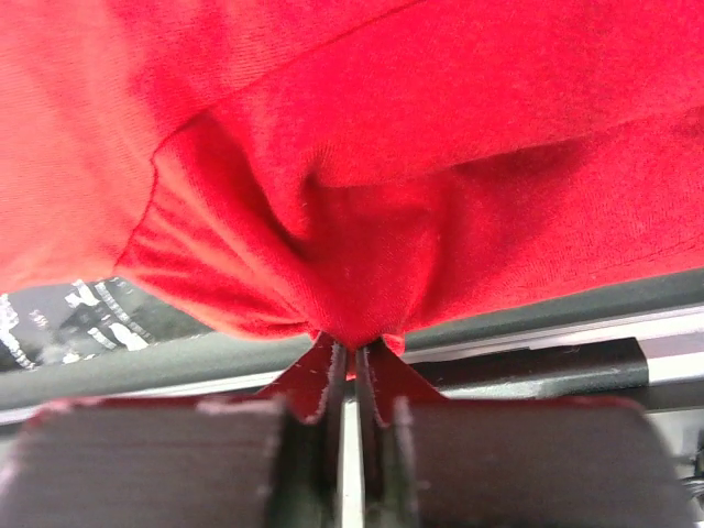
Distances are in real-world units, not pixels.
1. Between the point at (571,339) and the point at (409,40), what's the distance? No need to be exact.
11 centimetres.
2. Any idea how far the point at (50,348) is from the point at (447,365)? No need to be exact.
16 centimetres.
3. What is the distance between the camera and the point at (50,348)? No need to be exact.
18 centimetres.
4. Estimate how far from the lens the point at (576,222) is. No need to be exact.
11 centimetres.
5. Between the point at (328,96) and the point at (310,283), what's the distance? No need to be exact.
5 centimetres.
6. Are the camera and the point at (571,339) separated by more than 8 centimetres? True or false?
True.
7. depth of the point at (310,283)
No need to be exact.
12 centimetres.
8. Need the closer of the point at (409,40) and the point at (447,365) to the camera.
The point at (409,40).
